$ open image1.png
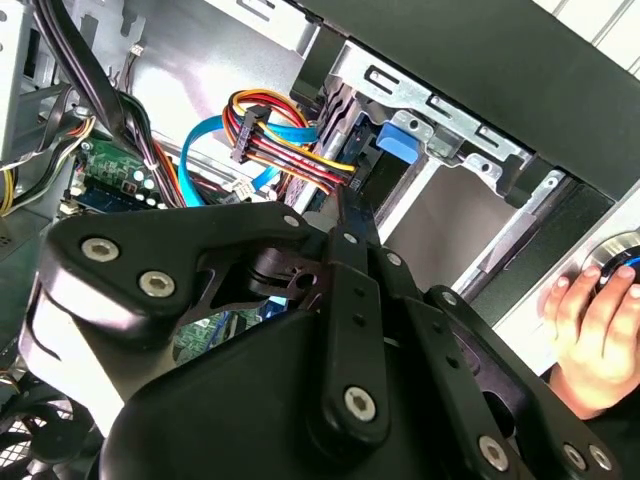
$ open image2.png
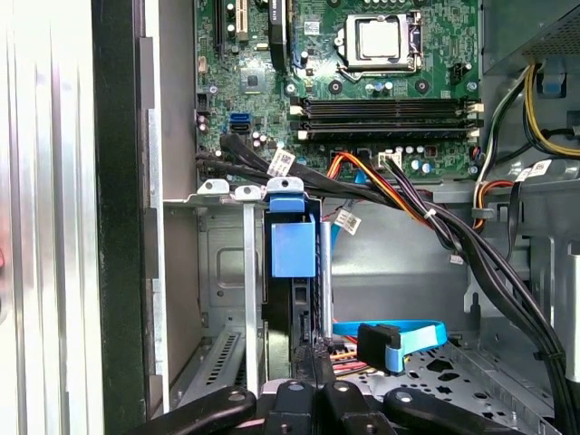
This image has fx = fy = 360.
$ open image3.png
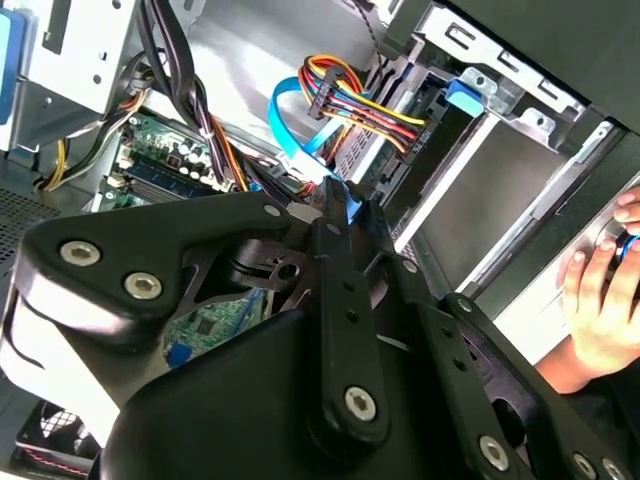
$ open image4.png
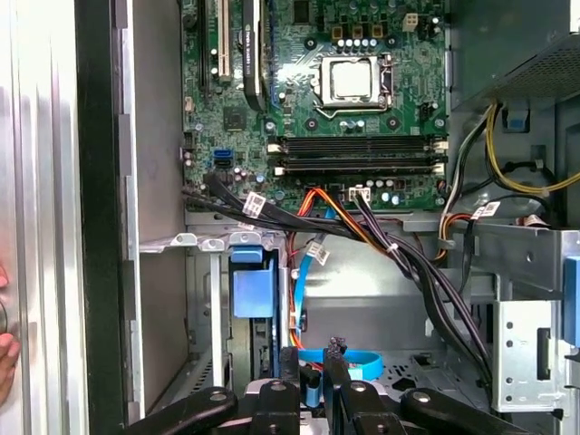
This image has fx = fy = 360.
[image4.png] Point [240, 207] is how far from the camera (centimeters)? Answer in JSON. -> {"result_cm": 27.4}
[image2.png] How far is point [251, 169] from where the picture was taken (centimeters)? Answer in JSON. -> {"result_cm": 25.7}
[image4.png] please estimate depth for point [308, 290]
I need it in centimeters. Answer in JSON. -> {"result_cm": 35.5}
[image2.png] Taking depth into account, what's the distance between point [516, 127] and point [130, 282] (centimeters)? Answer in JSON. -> {"result_cm": 33.6}
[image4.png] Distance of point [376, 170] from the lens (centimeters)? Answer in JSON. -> {"result_cm": 32.1}
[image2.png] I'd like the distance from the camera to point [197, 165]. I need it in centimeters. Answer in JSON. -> {"result_cm": 28.7}
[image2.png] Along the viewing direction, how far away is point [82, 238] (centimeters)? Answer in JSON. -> {"result_cm": 33.3}
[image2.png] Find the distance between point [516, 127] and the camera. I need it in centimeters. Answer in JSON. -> {"result_cm": 31.8}
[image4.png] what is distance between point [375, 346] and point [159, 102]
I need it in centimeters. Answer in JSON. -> {"result_cm": 29.8}
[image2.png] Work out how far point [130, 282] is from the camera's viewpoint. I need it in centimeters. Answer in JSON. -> {"result_cm": 15.5}
